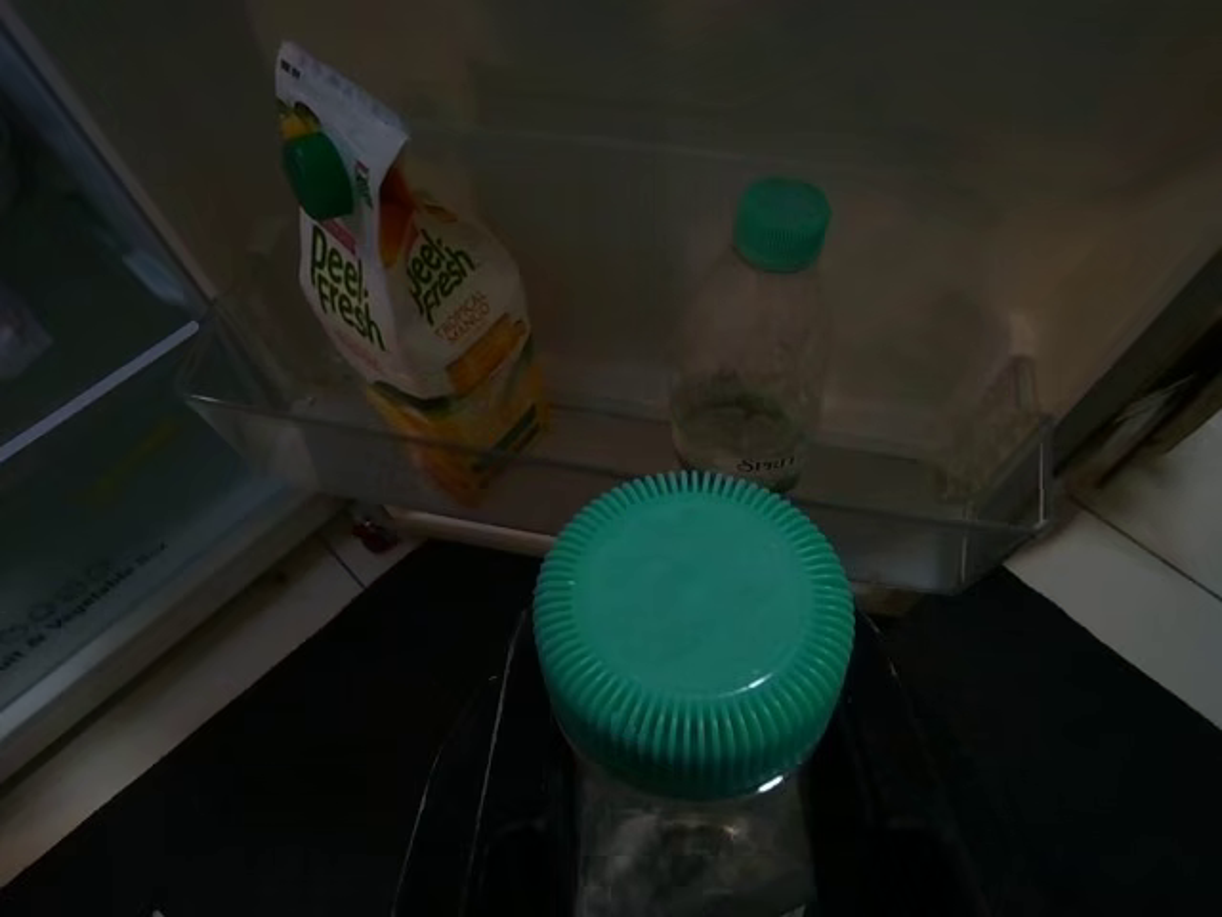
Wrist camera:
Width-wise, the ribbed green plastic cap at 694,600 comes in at 2.9 cm.
